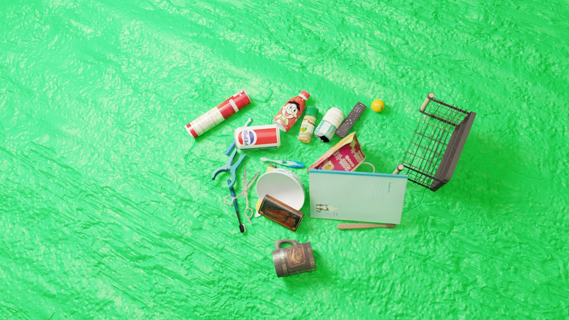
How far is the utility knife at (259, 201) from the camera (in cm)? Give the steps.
Edges: (272, 164), (255, 217)
True size across the line of sight ≈ 16.5 cm
Size in pixels = √((272 - 255)² + (217 - 164)²) = 56 px
Focal length ≈ 410 px
Distance from the camera = focal length × true size / size in pixels = 410 × 16.5 / 56 = 120.8 cm
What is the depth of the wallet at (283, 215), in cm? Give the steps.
Edges: (261, 203), (299, 223)
True size across the line of sight ≈ 12.4 cm
Size in pixels = √((299 - 261)² + (223 - 203)²) = 43 px
Distance from the camera = focal length × true size / size in pixels = 410 × 12.4 / 43 = 118.2 cm
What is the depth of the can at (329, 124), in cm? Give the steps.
Edges: (339, 109), (319, 139)
True size across the line of sight ≈ 10.9 cm
Size in pixels = √((339 - 319)² + (139 - 109)²) = 36 px
Distance from the camera = focal length × true size / size in pixels = 410 × 10.9 / 36 = 124.1 cm
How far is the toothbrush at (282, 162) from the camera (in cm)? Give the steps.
Edges: (260, 160), (304, 165)
True size across the line of sight ≈ 13.4 cm
Size in pixels = √((304 - 260)² + (165 - 160)²) = 44 px
Distance from the camera = focal length × true size / size in pixels = 410 × 13.4 / 44 = 124.9 cm
